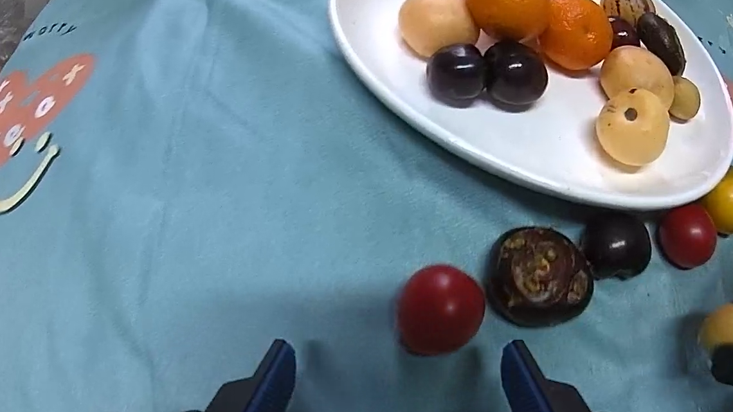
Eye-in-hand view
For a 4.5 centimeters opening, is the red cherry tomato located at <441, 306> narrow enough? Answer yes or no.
yes

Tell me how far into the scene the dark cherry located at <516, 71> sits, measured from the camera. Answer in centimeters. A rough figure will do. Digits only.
16

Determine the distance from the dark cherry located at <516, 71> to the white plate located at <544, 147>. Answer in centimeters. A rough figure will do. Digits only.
4

